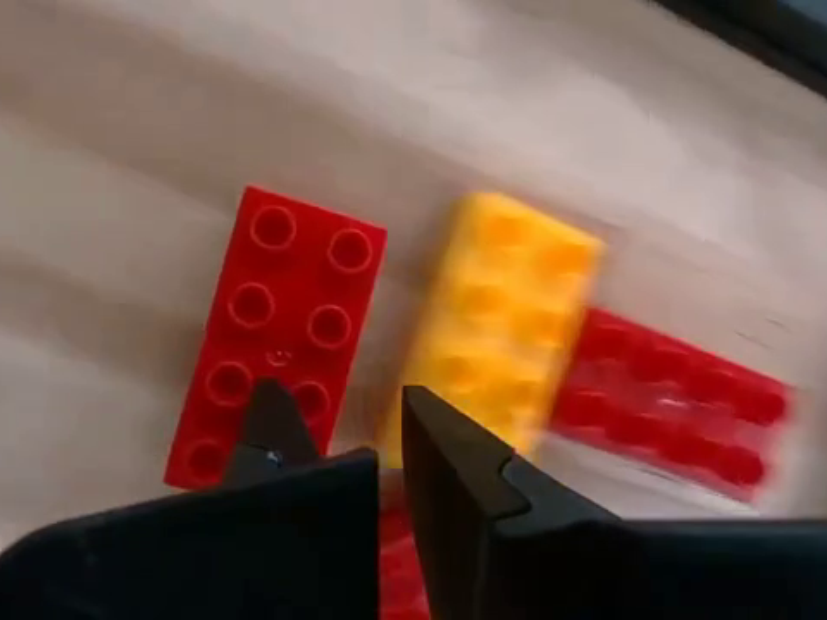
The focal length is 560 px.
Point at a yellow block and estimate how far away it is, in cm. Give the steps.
Location: (497, 333)
Opposite edges: (430, 295), (572, 344)
Apparent size = sqrt((572 - 430)^2 + (344 - 295)^2) = 150 px
Physical size ≈ 3.6 cm
Depth = focal length * physical size / apparent size = 560 * 3.6 / 150 = 13.4 cm
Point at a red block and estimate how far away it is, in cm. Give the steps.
Location: (302, 260)
Opposite edges: (205, 334), (347, 374)
Apparent size = sqrt((347 - 205)^2 + (374 - 334)^2) = 148 px
Physical size ≈ 3.1 cm
Depth = focal length * physical size / apparent size = 560 * 3.1 / 148 = 11.7 cm
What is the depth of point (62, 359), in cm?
12.8
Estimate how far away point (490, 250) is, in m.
0.12
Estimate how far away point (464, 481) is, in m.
0.07
